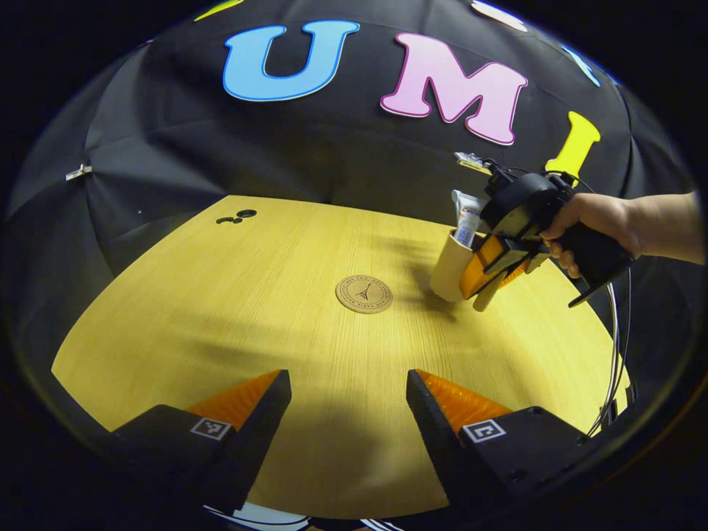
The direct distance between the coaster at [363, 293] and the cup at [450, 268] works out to 143 mm.
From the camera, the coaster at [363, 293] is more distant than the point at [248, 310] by 69 mm.
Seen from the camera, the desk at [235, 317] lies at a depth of 288 mm.
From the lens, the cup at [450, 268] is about 317 mm away.
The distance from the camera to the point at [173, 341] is 226 mm.
